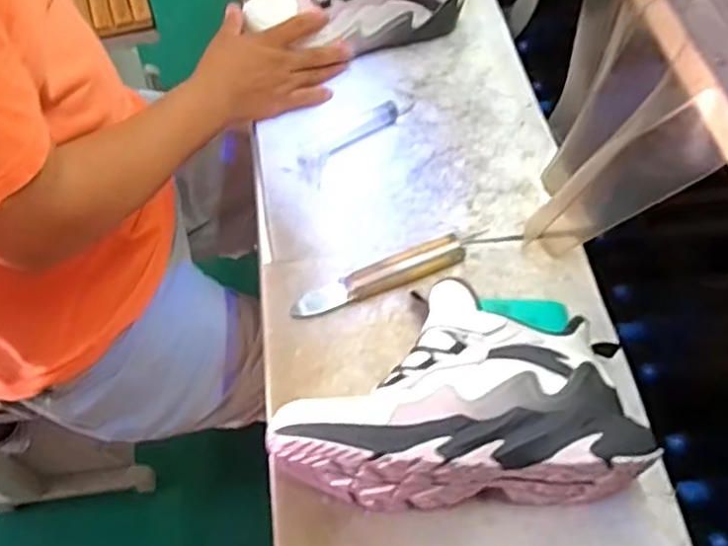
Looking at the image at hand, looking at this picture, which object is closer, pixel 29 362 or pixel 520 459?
pixel 520 459

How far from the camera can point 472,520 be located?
498mm

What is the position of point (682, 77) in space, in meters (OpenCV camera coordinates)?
(0.220, -0.138, 0.474)

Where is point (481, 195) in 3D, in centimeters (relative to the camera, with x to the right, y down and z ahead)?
(11.3, -7.8, 64.9)

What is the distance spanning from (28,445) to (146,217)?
0.49 m

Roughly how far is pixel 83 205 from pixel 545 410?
1.238 ft

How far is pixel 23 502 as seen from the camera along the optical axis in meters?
1.11

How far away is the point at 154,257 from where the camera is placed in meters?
0.72

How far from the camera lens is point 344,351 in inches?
21.82

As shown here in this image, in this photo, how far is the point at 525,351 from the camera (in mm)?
499

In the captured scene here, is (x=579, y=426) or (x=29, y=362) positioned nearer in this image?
(x=579, y=426)

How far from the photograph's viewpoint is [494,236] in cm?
62.5

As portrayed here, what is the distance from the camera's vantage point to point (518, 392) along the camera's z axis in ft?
1.53

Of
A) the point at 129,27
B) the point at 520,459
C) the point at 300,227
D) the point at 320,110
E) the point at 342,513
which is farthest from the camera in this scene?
the point at 129,27

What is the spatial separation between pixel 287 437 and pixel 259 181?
0.951ft

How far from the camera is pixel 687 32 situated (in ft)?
1.50

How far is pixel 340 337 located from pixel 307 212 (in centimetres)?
13.3

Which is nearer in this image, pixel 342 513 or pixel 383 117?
pixel 342 513

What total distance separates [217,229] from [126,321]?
0.26m

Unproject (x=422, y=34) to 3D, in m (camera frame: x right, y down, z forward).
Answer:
(0.066, -0.274, 0.734)

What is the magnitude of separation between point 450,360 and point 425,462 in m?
0.10

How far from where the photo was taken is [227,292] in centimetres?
81.8

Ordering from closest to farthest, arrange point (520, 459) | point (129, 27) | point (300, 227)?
1. point (520, 459)
2. point (300, 227)
3. point (129, 27)
